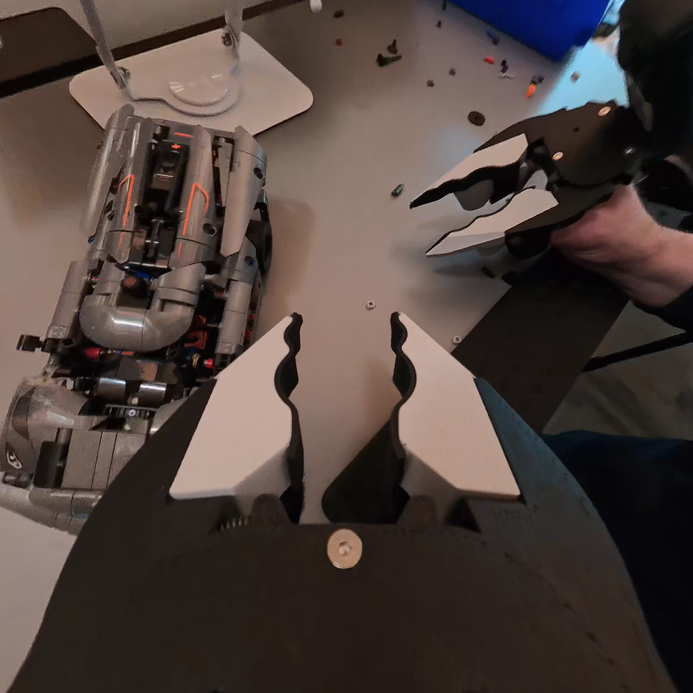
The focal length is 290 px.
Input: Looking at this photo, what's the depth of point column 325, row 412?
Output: Estimated at 24.5cm.
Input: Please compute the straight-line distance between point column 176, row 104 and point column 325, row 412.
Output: roughly 36.7cm
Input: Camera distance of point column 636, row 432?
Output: 140.6cm, roughly.
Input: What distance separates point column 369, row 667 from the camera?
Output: 3.8cm.
